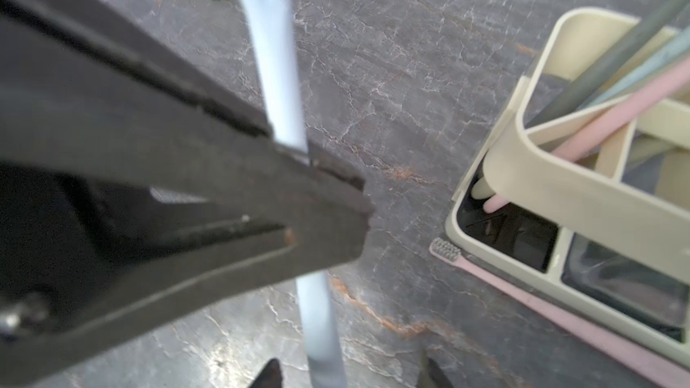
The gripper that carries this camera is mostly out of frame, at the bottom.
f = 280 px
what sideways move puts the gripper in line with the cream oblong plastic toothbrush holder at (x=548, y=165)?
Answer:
7.4 cm right
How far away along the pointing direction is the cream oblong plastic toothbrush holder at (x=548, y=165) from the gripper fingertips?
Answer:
3.8 cm
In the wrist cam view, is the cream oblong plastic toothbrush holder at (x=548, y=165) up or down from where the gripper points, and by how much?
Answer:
5.9 cm up
